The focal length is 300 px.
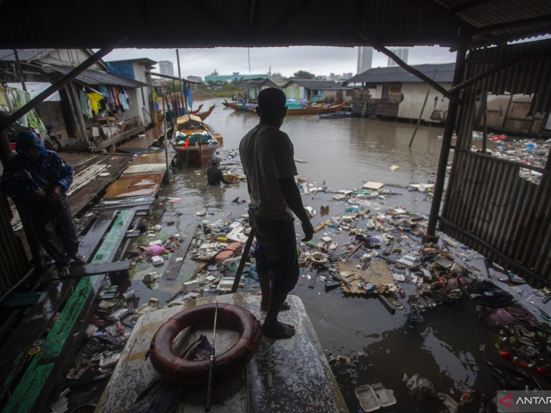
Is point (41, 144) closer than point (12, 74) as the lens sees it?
Yes

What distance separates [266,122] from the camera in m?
2.41

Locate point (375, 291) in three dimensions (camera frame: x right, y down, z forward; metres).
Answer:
(1.46, 1.25, 4.43)

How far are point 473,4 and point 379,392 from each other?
4575 millimetres

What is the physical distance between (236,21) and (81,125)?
35.6 feet

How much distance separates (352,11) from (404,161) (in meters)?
9.32

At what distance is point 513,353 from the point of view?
11.0 feet

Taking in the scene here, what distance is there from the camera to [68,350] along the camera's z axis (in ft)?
9.75

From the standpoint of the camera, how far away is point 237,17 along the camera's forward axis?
12.8 ft

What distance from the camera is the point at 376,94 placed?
87.5 feet

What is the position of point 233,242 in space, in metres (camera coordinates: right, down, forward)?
(-0.81, 0.69, 5.80)

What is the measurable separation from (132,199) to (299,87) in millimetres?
37548

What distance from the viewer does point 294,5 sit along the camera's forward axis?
390 cm

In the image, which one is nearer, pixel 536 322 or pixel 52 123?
pixel 536 322

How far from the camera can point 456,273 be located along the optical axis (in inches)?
185

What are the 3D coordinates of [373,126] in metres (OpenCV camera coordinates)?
(7.57, -6.20, 23.31)

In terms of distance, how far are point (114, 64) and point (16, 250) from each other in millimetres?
21344

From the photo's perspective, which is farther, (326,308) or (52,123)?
(52,123)

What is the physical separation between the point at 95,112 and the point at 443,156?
13.6 metres

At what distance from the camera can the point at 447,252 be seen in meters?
5.29

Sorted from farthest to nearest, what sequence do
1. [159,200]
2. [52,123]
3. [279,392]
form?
[52,123]
[159,200]
[279,392]

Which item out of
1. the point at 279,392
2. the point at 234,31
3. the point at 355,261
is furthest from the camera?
the point at 355,261

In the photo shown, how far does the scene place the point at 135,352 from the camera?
2.61 meters
